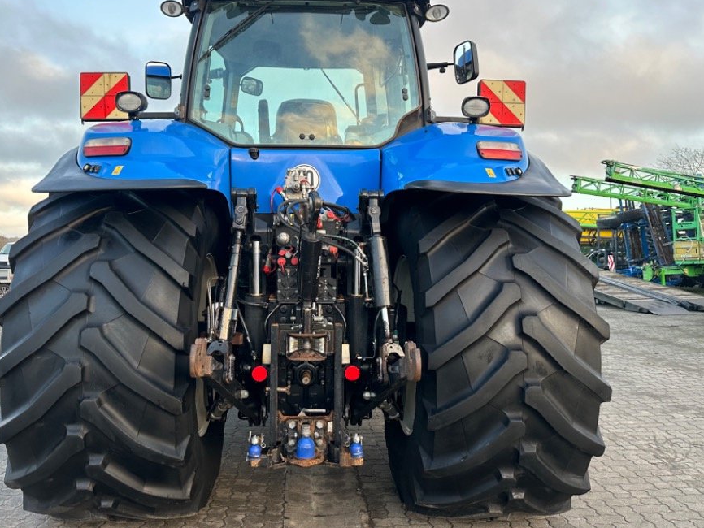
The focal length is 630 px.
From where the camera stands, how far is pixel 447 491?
258 cm

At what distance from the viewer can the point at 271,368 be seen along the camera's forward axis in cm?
256

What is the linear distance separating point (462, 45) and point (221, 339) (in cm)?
242

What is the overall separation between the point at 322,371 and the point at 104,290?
955 mm

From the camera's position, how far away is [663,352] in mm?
9022

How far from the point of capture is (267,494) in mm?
3358

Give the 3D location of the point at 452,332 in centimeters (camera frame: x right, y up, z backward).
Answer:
(38, -26, -243)

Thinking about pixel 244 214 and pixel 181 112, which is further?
pixel 181 112

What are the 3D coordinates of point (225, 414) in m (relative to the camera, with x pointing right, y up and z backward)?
(-0.61, -0.72, -3.03)

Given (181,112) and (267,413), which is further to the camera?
(181,112)

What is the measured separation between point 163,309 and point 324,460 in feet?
2.93

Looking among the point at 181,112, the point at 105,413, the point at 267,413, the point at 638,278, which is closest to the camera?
the point at 105,413

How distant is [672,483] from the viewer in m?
3.73

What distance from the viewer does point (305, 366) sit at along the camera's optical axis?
2671 mm

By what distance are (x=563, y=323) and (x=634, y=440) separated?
8.67ft

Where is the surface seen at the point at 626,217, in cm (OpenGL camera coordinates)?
(918, 158, -2151)

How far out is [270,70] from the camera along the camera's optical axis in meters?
3.31

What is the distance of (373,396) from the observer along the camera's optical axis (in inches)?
109

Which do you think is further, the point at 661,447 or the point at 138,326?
the point at 661,447

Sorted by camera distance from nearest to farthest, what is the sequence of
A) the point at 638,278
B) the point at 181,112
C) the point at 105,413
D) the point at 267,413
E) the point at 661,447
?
the point at 105,413 < the point at 267,413 < the point at 181,112 < the point at 661,447 < the point at 638,278

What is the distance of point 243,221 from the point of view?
8.63 ft

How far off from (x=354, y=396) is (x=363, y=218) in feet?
2.69

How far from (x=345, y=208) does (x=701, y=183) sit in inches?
679
